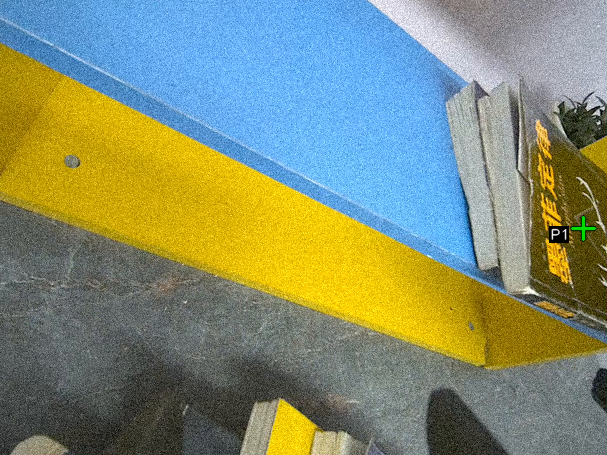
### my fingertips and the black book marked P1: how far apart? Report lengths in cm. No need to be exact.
Roughly 28 centimeters.

